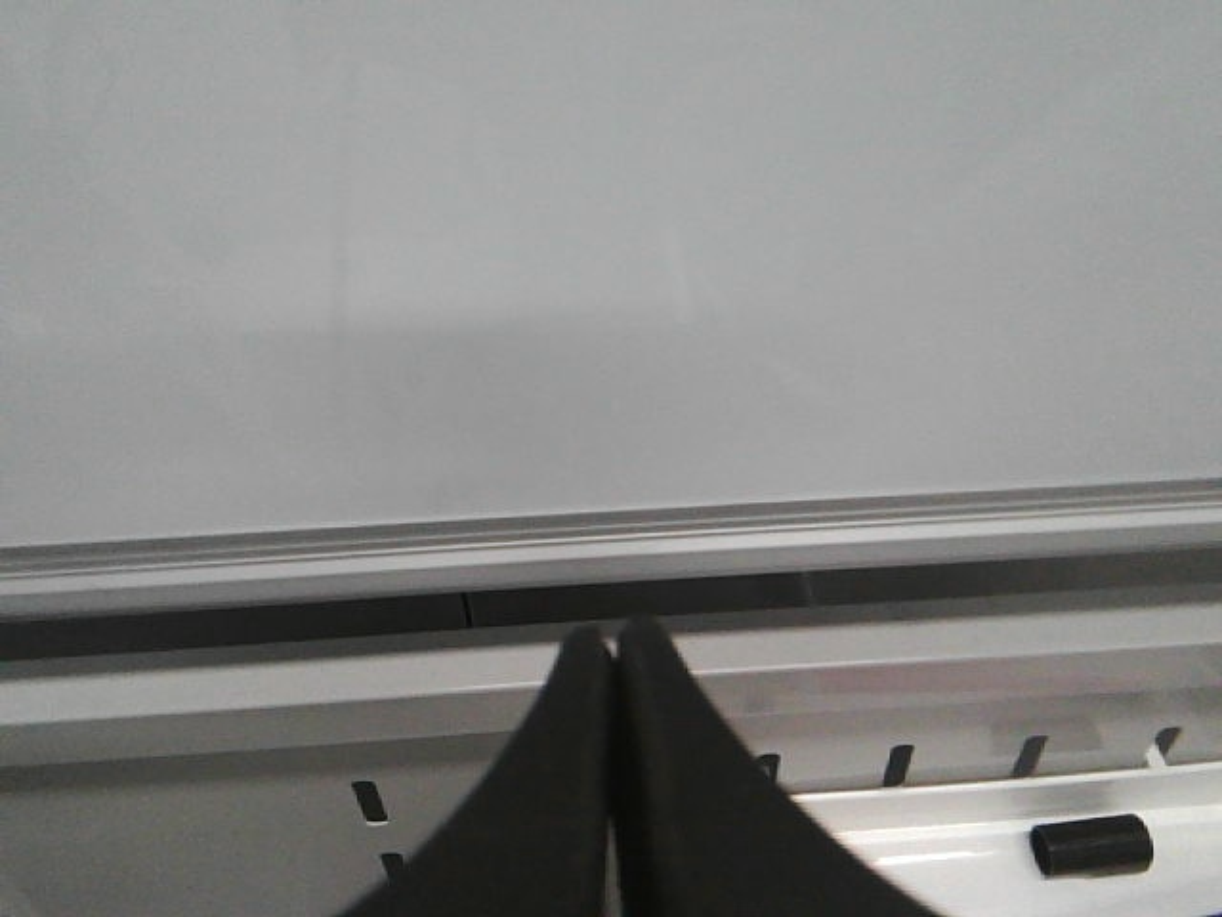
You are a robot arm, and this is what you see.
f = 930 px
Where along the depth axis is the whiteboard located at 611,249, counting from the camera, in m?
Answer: Approximately 0.240 metres.
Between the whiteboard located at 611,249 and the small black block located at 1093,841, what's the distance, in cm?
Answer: Approximately 21.6 centimetres.
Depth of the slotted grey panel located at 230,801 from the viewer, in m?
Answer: Approximately 0.293 metres.
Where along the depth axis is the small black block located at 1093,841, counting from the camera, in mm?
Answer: Approximately 270 millimetres.
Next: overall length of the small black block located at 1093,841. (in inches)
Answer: Approximately 1.3 inches.
